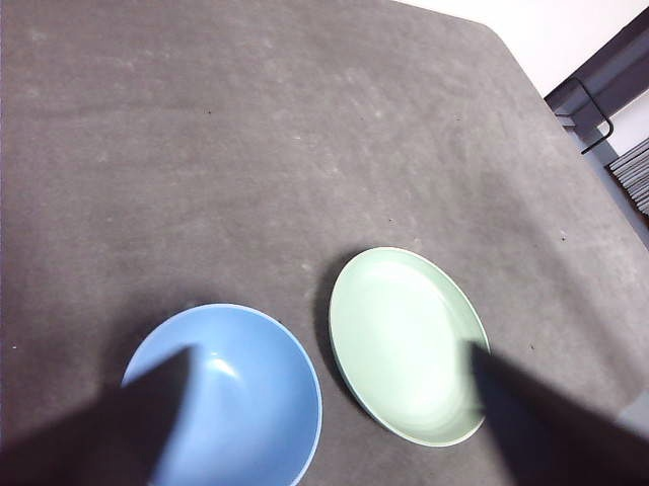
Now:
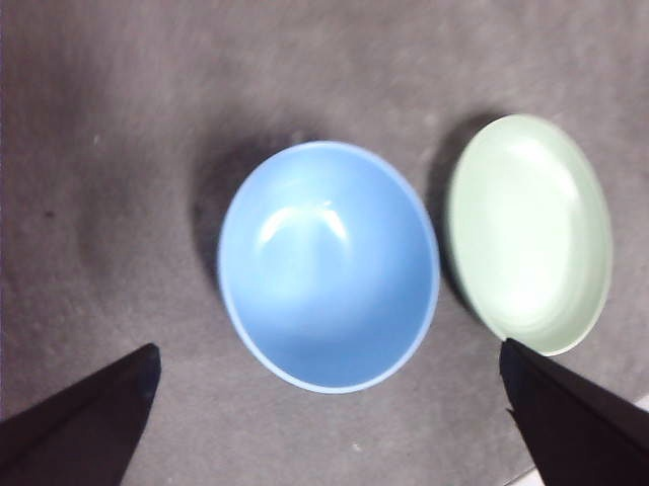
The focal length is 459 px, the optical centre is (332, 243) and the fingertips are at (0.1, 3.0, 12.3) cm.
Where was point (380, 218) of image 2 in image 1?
[267, 356]
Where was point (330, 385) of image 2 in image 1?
out of view
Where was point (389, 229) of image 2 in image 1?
[276, 364]
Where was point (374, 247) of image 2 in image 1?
[266, 383]
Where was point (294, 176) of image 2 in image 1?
[184, 338]
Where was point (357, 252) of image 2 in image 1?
[250, 393]
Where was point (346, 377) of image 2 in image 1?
out of view
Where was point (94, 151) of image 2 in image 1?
[13, 358]
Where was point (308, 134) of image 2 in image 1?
[200, 300]
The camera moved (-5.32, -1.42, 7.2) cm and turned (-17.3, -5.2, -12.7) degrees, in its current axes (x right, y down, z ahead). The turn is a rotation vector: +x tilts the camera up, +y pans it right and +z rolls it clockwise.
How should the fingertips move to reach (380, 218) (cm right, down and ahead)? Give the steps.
Same point in image 1: (267, 356)
Lens distortion: small
Without the rotation = (267, 356) rotated by (17.3, 5.2, 12.7) degrees = (303, 204)
Parallax in x = 303 - 380 = -77 px
Pixels from centre = 303 - 332 = -29 px
Depth = (focal length * move right - pixels from centre * move ahead) / parallax = (459 * (-5.32) - (-29) * 7.2) / (-77) = (-2441.88 - (-208.8)) / (-77) = -2233.08 / (-77) = 29.0 cm
Right of the camera = (x - centre x) * depth / focal length = (380 - 332) * 29.0 / 459 = 3.0 cm
Down from the camera = (y - centre y) * depth / focal length = (218 - 243) * 29.0 / 459 = -1.6 cm
Offset = (right, down, depth) - fingertips = (3.0, -1.6, 29.0) - (0.1, 3.0, 12.3) = (2.9, -4.6, 16.7) cm
Between the fingers? no
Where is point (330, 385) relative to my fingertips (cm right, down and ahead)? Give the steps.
Same point in image 1: out of view, so can't triangulate
Depth ~ 24.3 cm
Right of the camera = (x - centre x) * depth / focal length = (330 - 332) * 24.3 / 459 = -0.1 cm
Down from the camera = (y - centre y) * depth / focal length = (385 - 243) * 24.3 / 459 = 7.5 cm
Offset = (right, down, depth) - fingertips = (-0.1, 7.5, 24.3) - (0.1, 3.0, 12.3) = (-0.2, 4.5, 12.0) cm
Between the fingers? no
